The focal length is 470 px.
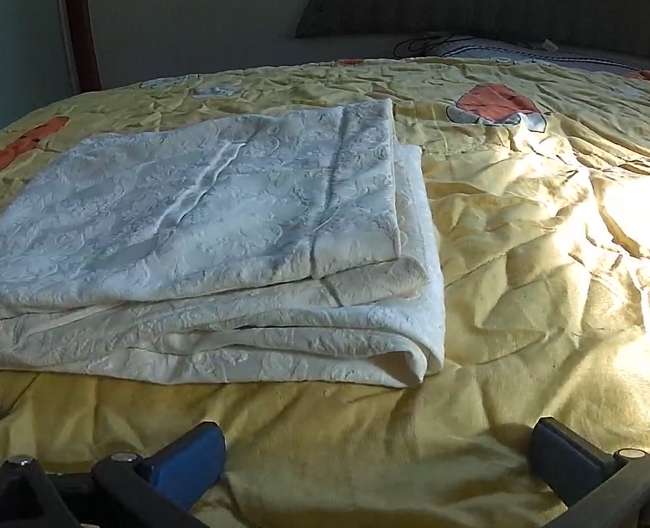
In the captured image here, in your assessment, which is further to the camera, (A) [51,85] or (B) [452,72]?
(A) [51,85]

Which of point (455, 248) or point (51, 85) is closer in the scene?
point (455, 248)

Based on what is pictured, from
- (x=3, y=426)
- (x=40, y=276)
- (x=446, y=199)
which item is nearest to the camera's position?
(x=3, y=426)

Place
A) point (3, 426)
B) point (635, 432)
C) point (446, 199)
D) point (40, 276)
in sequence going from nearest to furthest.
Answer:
point (635, 432) < point (3, 426) < point (40, 276) < point (446, 199)

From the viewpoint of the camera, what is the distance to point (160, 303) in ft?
0.581

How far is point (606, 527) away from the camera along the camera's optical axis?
0.054 meters

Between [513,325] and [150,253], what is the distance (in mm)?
153

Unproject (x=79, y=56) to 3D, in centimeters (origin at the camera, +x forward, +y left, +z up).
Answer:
(140.3, 87.5, 74.4)

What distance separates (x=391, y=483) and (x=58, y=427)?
0.123m

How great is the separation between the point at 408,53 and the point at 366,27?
0.539ft

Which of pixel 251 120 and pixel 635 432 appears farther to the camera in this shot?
pixel 251 120

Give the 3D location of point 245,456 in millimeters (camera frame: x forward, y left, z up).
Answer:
(139, 26, -59)

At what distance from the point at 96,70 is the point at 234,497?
1.731 metres

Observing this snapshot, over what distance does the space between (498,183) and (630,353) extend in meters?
0.150

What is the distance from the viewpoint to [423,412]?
0.147 metres

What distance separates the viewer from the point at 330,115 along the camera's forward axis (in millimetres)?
312

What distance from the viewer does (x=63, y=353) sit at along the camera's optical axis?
0.171 metres

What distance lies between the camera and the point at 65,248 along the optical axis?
231 millimetres

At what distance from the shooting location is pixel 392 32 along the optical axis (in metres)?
1.327

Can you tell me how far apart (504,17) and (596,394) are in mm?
1442

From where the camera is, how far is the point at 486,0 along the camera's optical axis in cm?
123.0

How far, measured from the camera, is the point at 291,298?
0.576 feet

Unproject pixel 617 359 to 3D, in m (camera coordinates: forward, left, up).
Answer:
(0.152, -0.109, -0.034)
